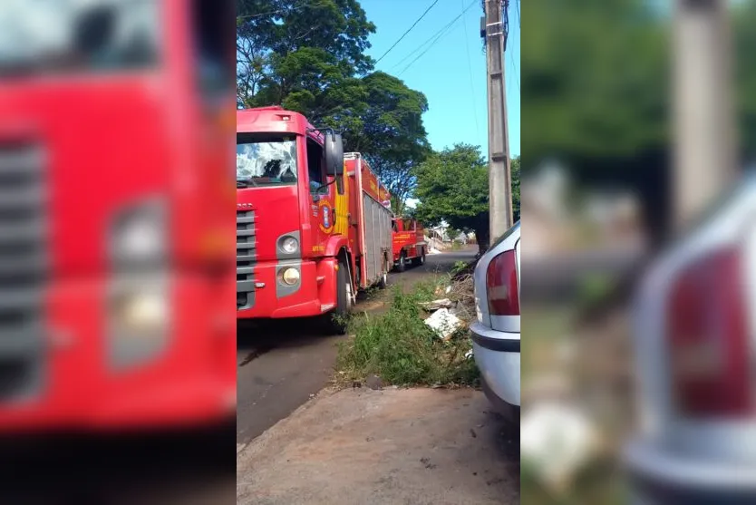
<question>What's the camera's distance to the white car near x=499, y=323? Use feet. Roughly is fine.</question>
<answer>13 ft</answer>
